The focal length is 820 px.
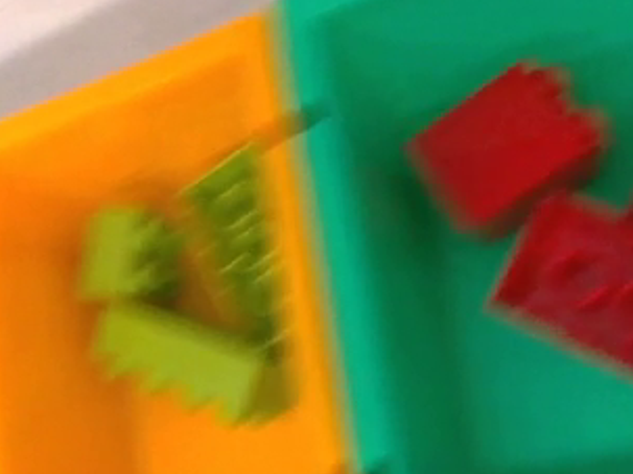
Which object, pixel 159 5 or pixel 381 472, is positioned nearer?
pixel 381 472

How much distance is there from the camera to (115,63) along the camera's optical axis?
336mm

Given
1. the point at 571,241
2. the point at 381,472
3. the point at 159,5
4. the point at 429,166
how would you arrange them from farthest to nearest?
the point at 159,5, the point at 429,166, the point at 571,241, the point at 381,472

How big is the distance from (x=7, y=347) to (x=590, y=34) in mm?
192

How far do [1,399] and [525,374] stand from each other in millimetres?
158

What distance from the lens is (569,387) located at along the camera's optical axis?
249 millimetres

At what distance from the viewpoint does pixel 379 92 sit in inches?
9.70

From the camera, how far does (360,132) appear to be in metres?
0.23

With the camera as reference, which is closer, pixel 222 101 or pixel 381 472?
pixel 381 472

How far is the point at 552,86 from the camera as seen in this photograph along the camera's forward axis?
235 mm

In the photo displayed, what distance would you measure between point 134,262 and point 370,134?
0.311 ft

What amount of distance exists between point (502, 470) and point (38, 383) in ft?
0.48

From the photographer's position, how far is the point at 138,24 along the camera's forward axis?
334 mm

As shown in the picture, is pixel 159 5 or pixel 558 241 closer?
pixel 558 241

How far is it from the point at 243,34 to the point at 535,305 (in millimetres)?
102

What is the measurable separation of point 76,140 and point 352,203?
10.0cm

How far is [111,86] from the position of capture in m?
0.24

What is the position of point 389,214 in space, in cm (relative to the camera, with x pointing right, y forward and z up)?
(1.9, 23.5, 0.6)

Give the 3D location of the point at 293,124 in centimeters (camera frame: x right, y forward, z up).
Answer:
(-0.6, 21.2, 2.8)

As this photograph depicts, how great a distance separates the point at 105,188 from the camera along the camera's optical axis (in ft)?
0.94

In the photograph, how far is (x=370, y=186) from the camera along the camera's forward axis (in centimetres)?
22.2

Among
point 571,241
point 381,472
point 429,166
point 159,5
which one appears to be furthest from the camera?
point 159,5

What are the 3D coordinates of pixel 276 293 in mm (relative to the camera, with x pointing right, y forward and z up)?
(-13, 262, -18)
